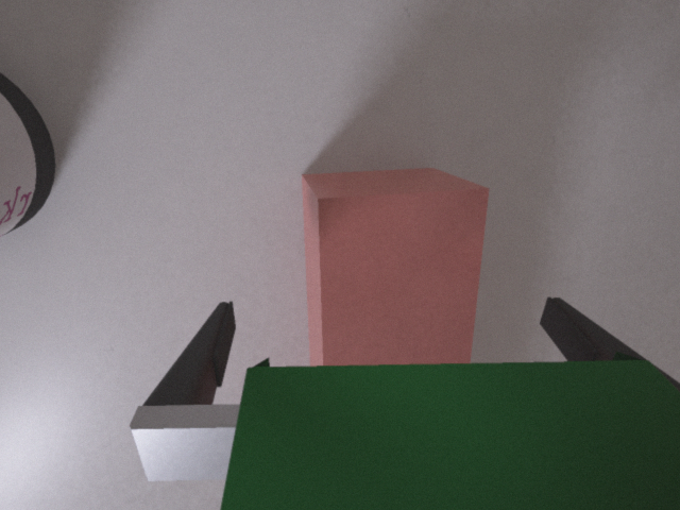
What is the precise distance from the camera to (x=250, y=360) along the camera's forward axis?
0.630ft

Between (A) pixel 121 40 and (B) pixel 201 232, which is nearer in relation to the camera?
(A) pixel 121 40

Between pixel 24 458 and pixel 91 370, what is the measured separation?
0.06m

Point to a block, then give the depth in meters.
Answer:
[392, 266], 0.138 meters

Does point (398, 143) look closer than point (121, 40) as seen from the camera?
No

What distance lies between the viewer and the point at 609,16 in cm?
17.1

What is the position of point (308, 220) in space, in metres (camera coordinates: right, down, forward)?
(-0.012, -0.013, 0.156)

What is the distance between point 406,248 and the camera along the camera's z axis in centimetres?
13.7

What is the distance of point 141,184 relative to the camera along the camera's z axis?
158 millimetres

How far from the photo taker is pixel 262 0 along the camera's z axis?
0.477 feet

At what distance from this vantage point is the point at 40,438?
7.29 inches

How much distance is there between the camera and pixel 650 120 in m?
0.19

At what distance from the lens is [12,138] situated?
0.403 feet

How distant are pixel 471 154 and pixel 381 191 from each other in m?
0.07

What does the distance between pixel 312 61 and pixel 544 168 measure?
110mm

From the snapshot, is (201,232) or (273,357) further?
(273,357)

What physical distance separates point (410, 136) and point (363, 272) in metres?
0.07

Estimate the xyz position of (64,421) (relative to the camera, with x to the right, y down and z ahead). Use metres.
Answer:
(-0.123, 0.075, 0.185)
